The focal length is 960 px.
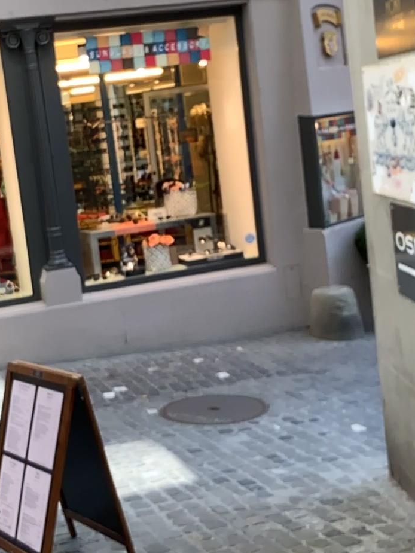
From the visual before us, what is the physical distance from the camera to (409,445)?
440 centimetres

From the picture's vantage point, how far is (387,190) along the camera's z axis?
4.04 m

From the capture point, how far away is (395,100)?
12.7ft

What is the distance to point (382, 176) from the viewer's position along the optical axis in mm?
4082

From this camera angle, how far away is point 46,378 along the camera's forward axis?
3.93 m

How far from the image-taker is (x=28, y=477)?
3874mm
